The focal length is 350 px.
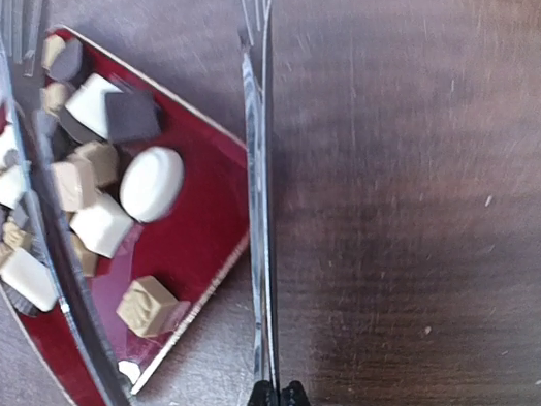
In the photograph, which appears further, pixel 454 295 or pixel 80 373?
pixel 80 373

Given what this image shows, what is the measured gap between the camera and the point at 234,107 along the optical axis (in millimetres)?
172

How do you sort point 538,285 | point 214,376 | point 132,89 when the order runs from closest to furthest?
point 538,285 < point 214,376 < point 132,89

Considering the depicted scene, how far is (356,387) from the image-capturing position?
0.436ft

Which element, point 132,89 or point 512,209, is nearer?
point 512,209

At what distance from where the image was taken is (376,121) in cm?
15.0

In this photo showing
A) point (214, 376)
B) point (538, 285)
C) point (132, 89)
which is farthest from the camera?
point (132, 89)

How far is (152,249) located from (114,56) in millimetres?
122

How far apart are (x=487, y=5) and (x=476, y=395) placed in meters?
0.192

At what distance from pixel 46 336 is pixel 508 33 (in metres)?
0.310

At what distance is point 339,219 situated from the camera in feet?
0.485

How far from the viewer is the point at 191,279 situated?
16.0cm

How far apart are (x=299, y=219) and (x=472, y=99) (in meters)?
0.098

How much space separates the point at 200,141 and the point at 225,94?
1.12 inches

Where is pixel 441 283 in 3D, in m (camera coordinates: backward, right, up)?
(-0.131, 0.071, -0.033)

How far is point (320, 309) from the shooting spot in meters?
0.144

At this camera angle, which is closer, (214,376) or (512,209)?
(512,209)

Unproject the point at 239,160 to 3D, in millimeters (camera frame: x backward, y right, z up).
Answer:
(-164, -15, 20)

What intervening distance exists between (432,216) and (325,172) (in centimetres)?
5.0

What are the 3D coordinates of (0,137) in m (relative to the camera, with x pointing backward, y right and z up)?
(-0.211, -0.208, 0.051)

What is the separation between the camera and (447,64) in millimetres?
144

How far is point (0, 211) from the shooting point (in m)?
0.192

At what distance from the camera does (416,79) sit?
0.484 feet
